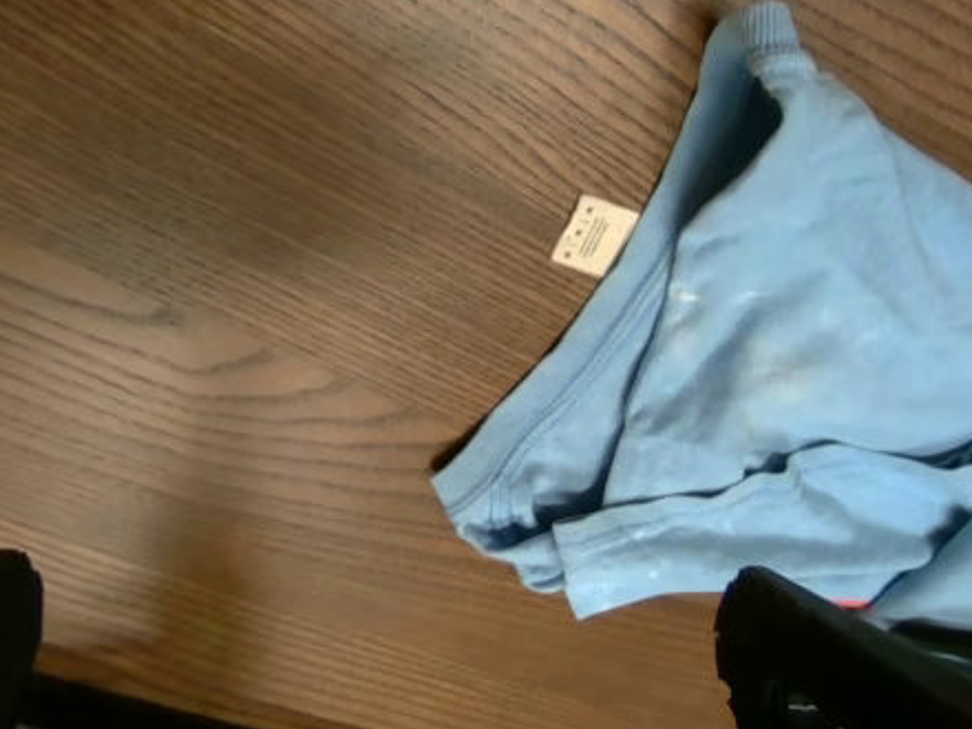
Prompt: Along the approach axis only, how far from the fingertips to the small white tag?
Response: roughly 18 centimeters

Prompt: Right or left: which way to slide the gripper toward the small white tag?
Response: right

